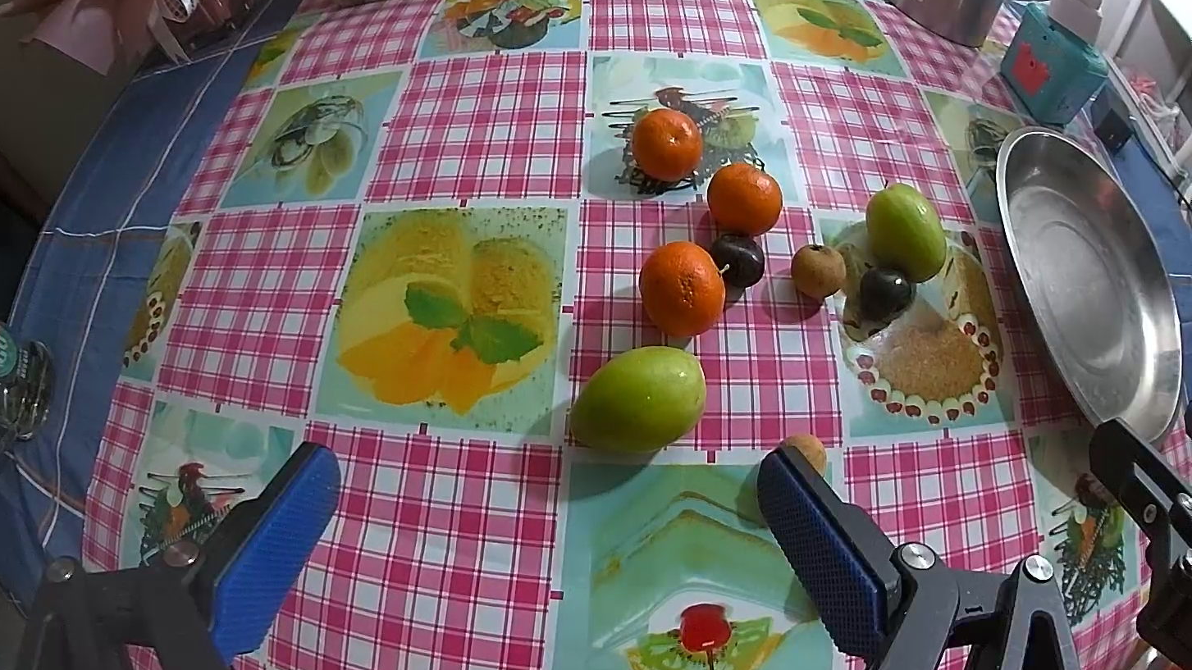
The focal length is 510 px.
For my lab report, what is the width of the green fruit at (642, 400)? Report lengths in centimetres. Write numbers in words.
Five centimetres
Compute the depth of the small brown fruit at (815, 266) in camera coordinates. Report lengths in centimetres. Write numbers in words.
Twenty centimetres
